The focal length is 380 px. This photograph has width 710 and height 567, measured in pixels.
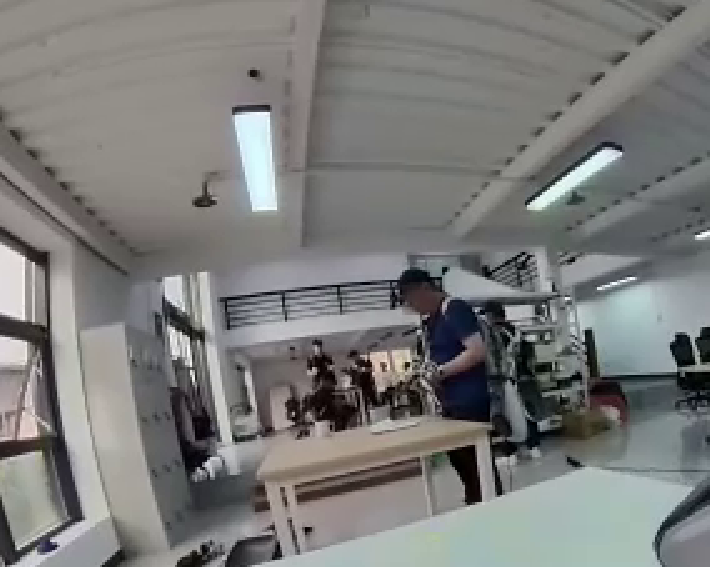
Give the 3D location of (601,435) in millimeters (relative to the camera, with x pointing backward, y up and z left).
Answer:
(-3464, -1613, -2809)

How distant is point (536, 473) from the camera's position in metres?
2.720

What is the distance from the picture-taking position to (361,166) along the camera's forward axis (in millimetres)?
3502

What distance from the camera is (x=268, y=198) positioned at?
3.092 metres

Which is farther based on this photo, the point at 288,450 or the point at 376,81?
the point at 376,81

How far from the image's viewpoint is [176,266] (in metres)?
4.525

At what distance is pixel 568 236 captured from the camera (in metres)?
5.076

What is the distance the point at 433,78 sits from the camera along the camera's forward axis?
250.4 cm

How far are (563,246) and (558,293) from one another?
2.871ft

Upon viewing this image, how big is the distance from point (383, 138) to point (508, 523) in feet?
10.210

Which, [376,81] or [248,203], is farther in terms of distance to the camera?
[248,203]

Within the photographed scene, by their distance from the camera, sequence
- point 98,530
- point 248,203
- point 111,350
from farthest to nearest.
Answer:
point 248,203, point 111,350, point 98,530

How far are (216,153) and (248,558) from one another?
113.44 inches

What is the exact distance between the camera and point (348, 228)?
484.1 cm

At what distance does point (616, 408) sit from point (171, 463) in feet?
17.065

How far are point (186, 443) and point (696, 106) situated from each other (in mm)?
5941

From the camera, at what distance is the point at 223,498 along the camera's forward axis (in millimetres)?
3741

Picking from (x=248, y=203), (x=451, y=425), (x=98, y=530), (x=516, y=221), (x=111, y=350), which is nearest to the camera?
(x=451, y=425)

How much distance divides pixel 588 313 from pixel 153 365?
5764 millimetres

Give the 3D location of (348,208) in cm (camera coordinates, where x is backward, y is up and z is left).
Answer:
(-431.5, 81.1, 7.4)

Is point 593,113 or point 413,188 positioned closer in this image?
point 593,113

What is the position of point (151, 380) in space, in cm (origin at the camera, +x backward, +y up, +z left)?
(-334.6, -78.1, 189.8)

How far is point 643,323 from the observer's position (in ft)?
15.436
